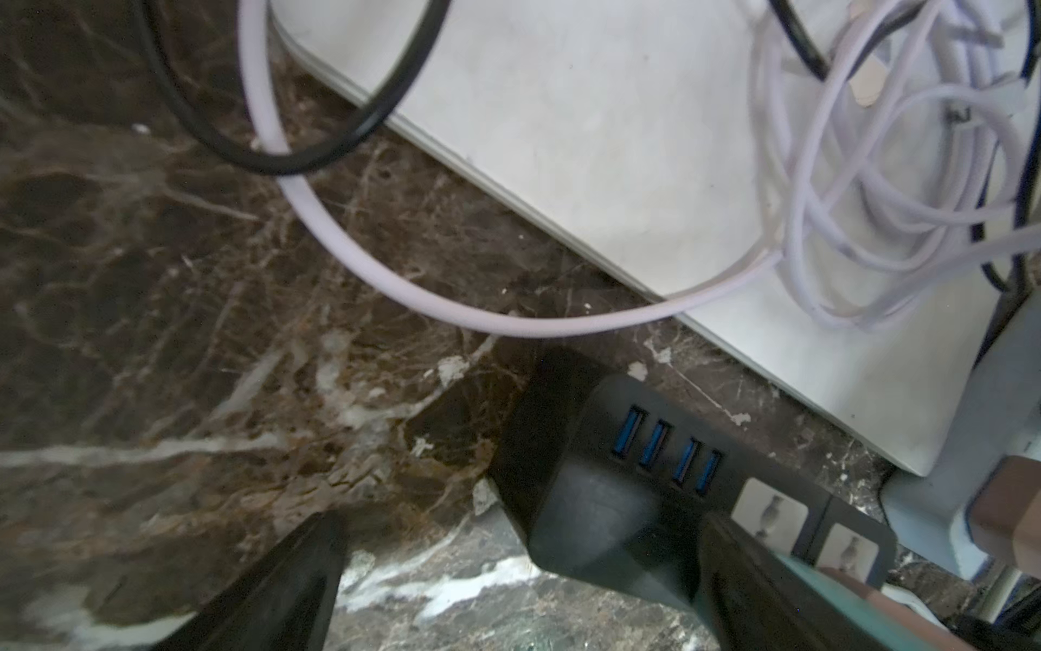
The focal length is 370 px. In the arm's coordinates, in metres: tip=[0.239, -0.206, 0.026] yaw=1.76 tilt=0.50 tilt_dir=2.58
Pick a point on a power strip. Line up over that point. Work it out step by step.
Power strip: at (612, 468)
Where the gripper would land: (516, 531)
Gap right in the image ≈ 0.020 m
Gap up in the image ≈ 0.020 m
Image right, in the arm's axes = (cos(yaw), sin(yaw)) = (cos(1.76), sin(1.76)) = (-0.188, 0.982)
Image up, in the arm's axes = (-sin(yaw), cos(yaw)) = (-0.982, -0.188)
Move = gap right × image right + gap up × image up = 0.020 × (-0.188, 0.982) + 0.020 × (-0.982, -0.188) = (-0.023, 0.016) m
Goal = tip + move = (0.239, -0.206) + (-0.023, 0.016) = (0.216, -0.190) m
Length of the move = √((-0.023)² + 0.016²) = 0.028 m
Lined up before the move (within 0.02 m)? 0.028 ≥ 0.02, so no
